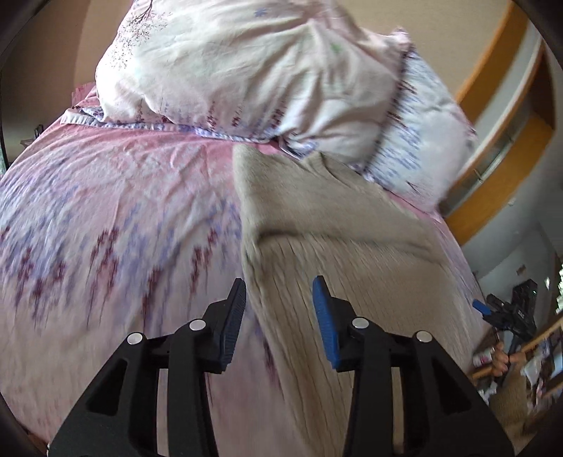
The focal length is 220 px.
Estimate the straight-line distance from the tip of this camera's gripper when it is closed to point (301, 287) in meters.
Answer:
0.08

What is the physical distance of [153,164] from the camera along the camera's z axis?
0.23 metres

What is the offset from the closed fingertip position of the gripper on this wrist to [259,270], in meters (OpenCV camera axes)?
(-0.019, 0.003, 0.060)

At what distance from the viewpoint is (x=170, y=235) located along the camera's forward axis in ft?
0.60

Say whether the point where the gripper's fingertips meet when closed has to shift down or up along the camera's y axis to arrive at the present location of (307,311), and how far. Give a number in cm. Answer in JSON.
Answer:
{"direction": "down", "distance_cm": 4.1}

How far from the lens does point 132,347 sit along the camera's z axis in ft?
0.19

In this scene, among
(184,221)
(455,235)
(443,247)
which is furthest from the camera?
(455,235)

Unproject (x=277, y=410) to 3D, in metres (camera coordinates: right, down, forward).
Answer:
(-0.002, 0.140, 0.124)

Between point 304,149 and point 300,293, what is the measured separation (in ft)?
0.85

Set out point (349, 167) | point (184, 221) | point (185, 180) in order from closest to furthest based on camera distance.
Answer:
point (184, 221), point (185, 180), point (349, 167)

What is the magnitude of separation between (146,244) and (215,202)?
0.09 metres

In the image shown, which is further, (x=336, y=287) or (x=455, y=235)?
(x=455, y=235)

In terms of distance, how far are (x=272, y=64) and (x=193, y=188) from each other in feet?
0.66

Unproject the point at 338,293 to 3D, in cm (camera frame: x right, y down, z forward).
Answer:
(6.0, 6.7, 21.2)

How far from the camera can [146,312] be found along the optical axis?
13.2 centimetres

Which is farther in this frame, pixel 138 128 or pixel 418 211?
pixel 418 211

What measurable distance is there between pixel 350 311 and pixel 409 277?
28.4 centimetres

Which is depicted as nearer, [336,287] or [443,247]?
[336,287]

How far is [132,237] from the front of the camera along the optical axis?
162 mm

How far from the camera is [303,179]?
0.33 metres

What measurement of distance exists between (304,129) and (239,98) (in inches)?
4.73

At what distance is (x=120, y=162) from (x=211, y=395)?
266 mm

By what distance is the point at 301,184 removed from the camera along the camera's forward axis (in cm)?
31.6

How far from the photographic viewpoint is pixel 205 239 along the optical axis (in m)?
0.20

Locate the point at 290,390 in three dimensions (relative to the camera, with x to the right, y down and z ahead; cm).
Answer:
(0.8, 12.0, 12.8)

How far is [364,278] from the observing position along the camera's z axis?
0.25 m

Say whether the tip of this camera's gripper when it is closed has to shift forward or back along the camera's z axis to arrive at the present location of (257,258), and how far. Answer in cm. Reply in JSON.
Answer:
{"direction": "forward", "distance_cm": 6.5}
